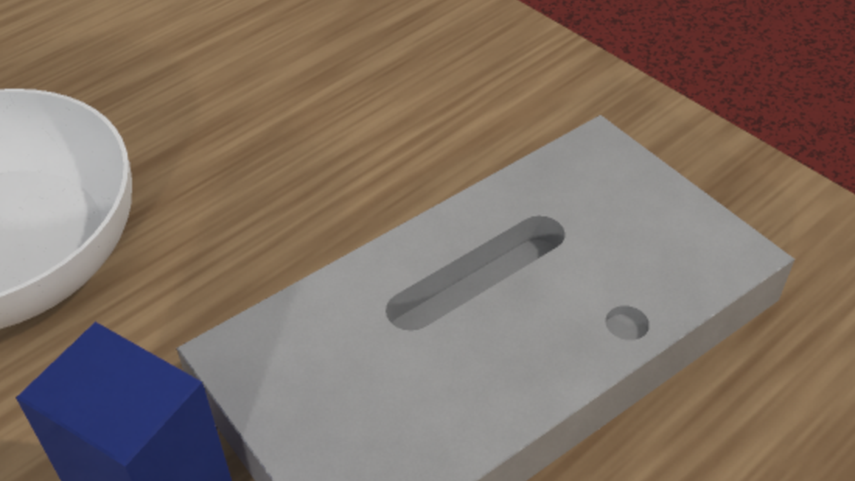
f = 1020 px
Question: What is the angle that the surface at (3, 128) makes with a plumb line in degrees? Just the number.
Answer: 26

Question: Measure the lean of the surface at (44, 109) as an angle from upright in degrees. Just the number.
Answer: 8

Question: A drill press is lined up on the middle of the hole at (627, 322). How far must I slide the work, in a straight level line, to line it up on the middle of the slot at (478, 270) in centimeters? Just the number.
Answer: 5.8

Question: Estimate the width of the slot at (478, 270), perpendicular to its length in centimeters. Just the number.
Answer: 1.9

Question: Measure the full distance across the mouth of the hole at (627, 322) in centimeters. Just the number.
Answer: 1.6

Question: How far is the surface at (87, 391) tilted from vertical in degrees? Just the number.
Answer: 90

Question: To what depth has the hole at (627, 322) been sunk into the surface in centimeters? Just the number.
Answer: 0.5

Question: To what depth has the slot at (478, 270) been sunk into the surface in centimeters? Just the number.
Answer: 1.4

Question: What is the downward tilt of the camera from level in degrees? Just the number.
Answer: 48

